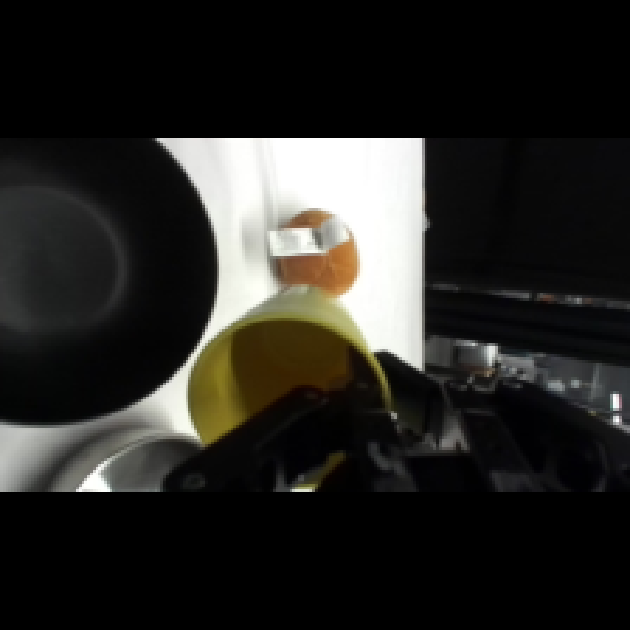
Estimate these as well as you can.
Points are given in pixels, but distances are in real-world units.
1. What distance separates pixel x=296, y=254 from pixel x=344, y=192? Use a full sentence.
The Euclidean distance from pixel x=296, y=254 to pixel x=344, y=192 measures 18.0 cm.
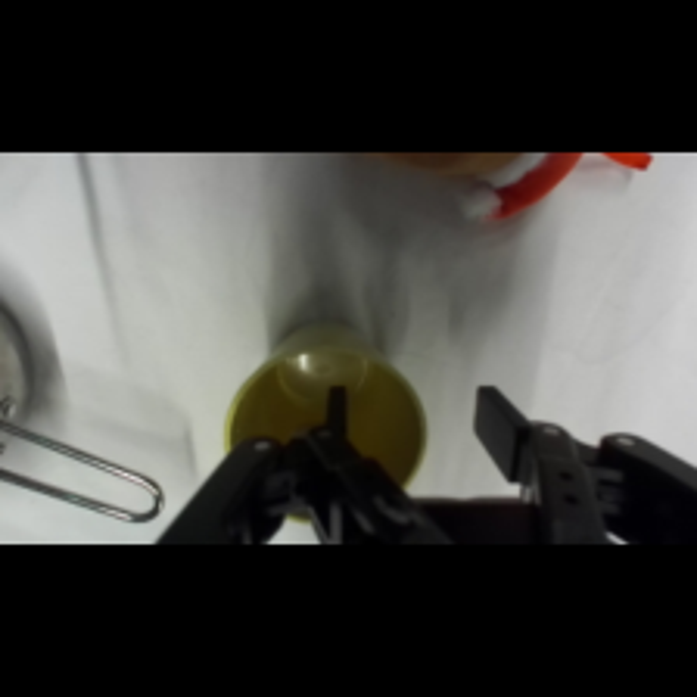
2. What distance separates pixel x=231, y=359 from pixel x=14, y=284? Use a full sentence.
The Euclidean distance from pixel x=231, y=359 to pixel x=14, y=284 measures 12.1 cm.
